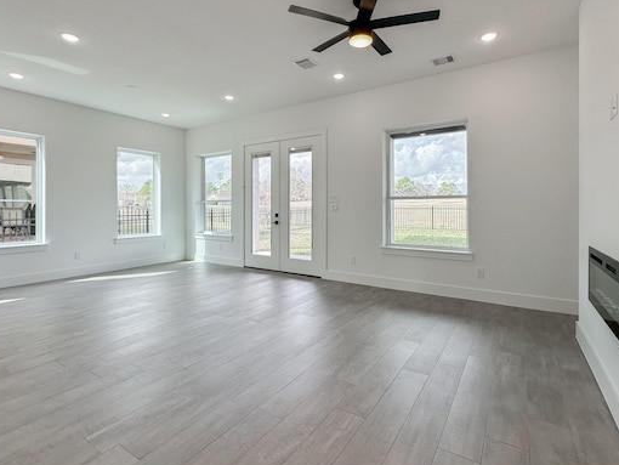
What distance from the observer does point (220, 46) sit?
3374 mm

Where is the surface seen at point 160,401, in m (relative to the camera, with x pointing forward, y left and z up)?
(2.08, 0.90, -1.02)

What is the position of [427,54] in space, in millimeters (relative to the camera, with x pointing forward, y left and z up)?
(3527, -1355, 2045)

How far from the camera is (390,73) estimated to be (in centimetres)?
408

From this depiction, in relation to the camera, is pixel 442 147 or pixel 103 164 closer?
pixel 442 147

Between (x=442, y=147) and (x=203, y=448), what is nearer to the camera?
(x=203, y=448)

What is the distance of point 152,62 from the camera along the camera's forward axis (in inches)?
148

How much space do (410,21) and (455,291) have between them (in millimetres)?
3213

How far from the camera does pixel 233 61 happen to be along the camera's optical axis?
373 centimetres

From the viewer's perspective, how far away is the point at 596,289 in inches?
85.2

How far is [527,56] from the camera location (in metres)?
3.54

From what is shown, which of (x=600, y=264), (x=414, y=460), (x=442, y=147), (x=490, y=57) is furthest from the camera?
(x=442, y=147)

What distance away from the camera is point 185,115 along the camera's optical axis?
240 inches

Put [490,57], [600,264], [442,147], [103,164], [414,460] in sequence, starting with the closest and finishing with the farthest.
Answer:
[414,460]
[600,264]
[490,57]
[442,147]
[103,164]

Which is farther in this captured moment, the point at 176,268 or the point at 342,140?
the point at 176,268

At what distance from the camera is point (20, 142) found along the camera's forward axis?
5102 mm

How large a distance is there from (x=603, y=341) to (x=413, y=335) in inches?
52.8

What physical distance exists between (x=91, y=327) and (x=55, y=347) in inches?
18.8

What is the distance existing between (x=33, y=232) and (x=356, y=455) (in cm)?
608

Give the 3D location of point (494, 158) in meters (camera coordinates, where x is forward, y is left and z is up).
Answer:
(3.85, -2.26, 0.92)

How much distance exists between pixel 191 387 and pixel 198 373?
185 millimetres

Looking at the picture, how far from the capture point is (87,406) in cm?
204

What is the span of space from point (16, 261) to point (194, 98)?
367 cm
